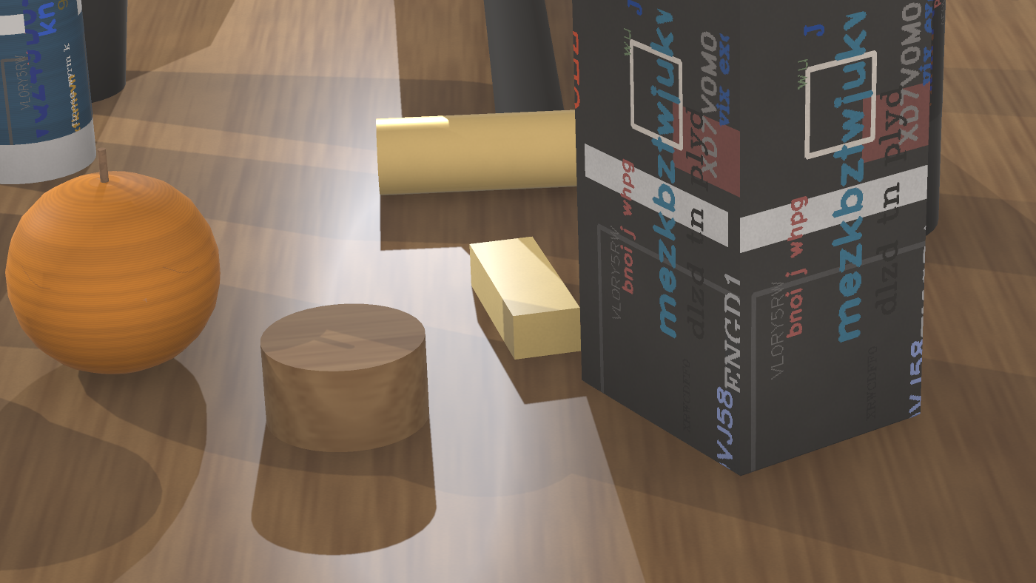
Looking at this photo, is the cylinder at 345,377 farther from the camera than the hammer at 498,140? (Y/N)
N
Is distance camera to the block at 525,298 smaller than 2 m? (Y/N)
Y
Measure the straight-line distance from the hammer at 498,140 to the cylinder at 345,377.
0.199 m
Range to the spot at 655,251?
0.738 m
